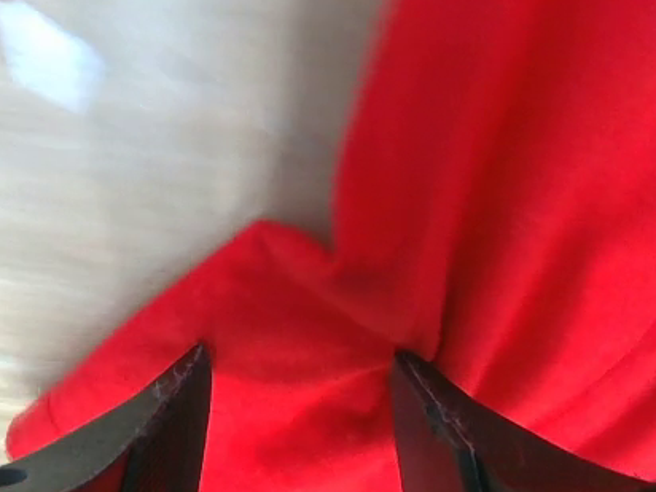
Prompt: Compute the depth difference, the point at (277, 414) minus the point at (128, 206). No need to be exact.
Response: around 3 centimeters

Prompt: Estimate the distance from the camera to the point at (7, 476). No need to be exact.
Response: around 7 centimeters

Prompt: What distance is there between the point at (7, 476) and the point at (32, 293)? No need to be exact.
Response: around 8 centimeters

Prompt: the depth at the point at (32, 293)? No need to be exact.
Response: around 15 centimeters

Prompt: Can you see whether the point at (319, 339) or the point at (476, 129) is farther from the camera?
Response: the point at (319, 339)

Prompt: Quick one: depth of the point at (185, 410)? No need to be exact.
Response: around 11 centimeters

